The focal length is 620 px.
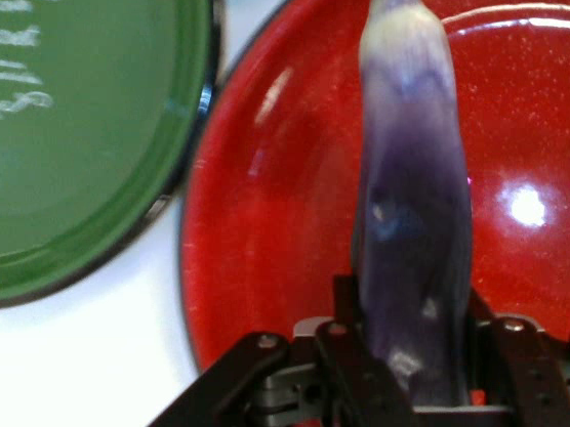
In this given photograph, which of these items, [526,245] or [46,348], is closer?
[526,245]

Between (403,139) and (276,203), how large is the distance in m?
0.11

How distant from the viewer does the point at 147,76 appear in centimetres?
25.6

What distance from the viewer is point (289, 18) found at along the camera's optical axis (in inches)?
8.14

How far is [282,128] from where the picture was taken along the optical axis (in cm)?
23.6

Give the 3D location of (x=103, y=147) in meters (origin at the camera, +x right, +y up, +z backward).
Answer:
(-0.076, 0.028, -0.262)

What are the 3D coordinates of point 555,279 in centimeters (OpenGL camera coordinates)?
(10.0, -2.4, -23.2)

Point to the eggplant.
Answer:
[412,211]

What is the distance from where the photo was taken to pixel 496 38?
0.23m

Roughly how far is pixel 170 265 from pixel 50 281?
0.05 meters

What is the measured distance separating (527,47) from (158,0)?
0.14 meters

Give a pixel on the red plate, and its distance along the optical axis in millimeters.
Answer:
(267,222), 246 millimeters

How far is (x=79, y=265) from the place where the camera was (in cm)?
24.1

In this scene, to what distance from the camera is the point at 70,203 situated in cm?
26.5

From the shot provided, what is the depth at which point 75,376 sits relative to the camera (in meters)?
0.27

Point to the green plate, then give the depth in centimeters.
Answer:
[82,161], 26.4 centimeters

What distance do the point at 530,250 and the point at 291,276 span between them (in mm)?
91

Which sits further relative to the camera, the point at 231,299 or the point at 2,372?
the point at 2,372

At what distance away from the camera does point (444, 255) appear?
148 mm
